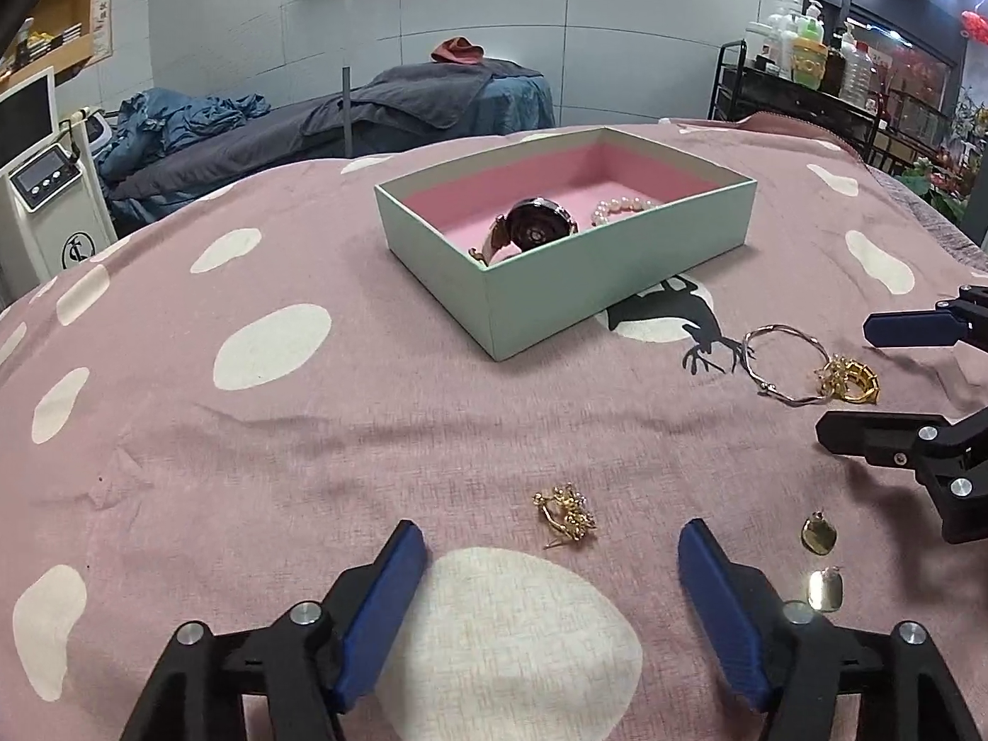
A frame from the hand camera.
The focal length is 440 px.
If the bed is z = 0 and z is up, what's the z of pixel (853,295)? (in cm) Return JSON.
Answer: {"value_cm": 1.9}
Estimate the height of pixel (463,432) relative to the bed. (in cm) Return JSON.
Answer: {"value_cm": 0.0}
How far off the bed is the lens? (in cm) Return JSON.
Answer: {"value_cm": 11.9}
